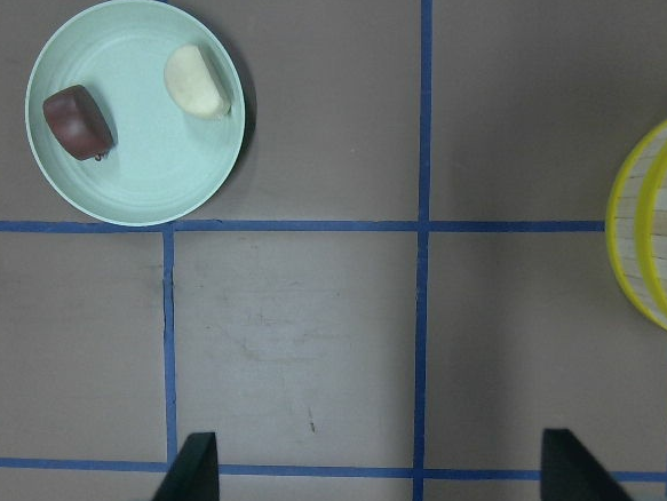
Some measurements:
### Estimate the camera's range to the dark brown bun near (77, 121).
45.8cm

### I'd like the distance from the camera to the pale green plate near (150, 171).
49.7cm

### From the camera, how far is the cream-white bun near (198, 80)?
45.0cm

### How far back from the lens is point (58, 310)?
51.4cm

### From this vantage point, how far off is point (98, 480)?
52.5cm

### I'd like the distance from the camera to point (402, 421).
50.6cm

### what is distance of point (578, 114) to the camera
47.6cm

